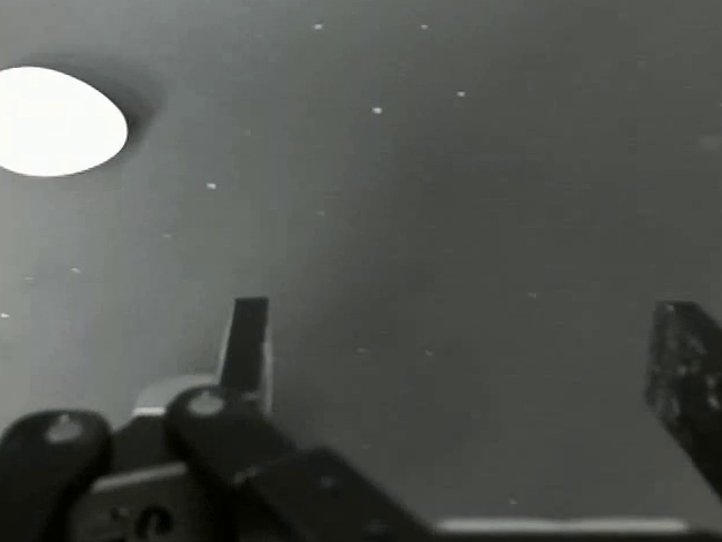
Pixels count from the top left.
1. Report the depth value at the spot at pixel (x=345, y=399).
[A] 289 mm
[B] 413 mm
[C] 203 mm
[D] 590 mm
A
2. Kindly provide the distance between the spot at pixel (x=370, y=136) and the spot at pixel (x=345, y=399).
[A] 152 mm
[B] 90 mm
B
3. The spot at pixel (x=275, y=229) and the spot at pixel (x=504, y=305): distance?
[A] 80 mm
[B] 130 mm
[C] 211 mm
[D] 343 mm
A
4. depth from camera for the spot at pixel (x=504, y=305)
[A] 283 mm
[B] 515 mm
A
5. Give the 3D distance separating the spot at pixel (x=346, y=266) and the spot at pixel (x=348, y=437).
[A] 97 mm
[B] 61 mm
B
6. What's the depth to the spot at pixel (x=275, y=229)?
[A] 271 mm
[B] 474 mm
A
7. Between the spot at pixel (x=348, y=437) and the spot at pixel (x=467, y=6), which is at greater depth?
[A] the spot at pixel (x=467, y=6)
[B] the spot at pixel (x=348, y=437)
B
